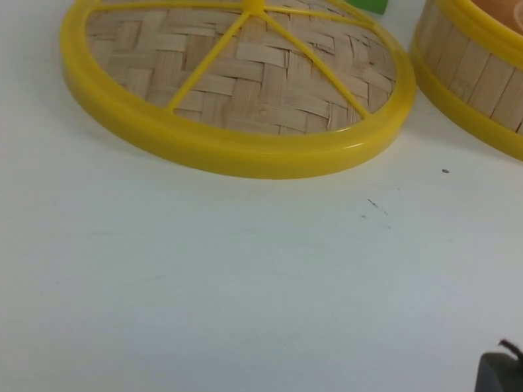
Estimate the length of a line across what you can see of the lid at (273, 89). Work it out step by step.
Actual size ~ 21.2 cm
Opposite edges: (69, 89), (415, 89)
Size in pixels = 415 - 69 = 346 px
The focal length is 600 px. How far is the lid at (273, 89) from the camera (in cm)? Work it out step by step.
Depth = focal length * actual size / size in pixels = 600 * 21.2 / 346 = 36.8 cm
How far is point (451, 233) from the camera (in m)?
0.32
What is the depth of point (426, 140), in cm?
38.0
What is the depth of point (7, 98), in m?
0.33
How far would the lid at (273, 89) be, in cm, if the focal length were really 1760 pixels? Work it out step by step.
Depth = focal length * actual size / size in pixels = 1760 * 21.2 / 346 = 107.8 cm
